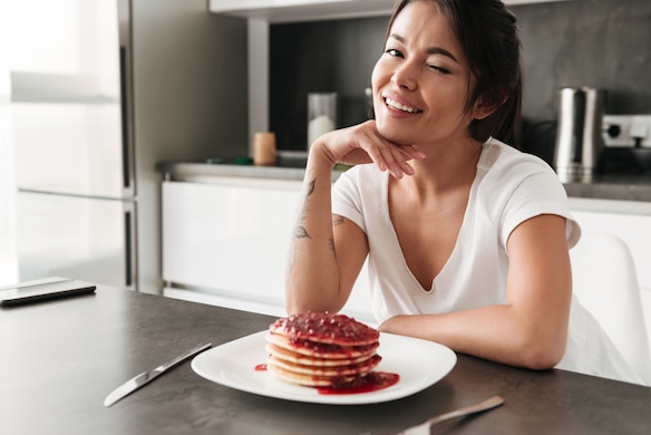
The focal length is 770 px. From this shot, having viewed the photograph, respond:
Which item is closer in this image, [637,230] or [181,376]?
[181,376]

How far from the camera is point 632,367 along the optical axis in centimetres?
141

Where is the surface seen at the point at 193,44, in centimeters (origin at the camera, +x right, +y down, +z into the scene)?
(-56, -73, 326)

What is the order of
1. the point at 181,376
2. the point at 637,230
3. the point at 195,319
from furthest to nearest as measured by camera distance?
the point at 637,230
the point at 195,319
the point at 181,376

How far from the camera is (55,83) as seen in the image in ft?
10.6

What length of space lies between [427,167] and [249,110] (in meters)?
2.21

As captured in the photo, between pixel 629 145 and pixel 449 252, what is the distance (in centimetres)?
155

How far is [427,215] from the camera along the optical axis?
1479mm

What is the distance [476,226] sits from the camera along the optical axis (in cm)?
138

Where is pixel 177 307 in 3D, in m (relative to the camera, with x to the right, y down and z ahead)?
(-0.23, 0.14, 1.20)

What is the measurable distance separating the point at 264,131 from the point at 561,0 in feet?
4.71

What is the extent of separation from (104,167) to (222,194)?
0.52 m

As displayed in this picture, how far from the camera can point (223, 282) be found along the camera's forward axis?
3.04 metres

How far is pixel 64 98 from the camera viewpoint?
125 inches

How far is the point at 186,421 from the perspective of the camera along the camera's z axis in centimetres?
76

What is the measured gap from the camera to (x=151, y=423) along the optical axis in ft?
2.47

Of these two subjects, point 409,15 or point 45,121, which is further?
point 45,121

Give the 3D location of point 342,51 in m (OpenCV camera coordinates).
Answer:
(0.07, -0.71, 3.34)

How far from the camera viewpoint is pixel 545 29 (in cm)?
284

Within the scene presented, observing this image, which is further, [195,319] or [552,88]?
[552,88]

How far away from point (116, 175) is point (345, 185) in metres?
1.76

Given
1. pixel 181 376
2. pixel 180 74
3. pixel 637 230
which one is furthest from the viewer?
pixel 180 74

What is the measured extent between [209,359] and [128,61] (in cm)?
234
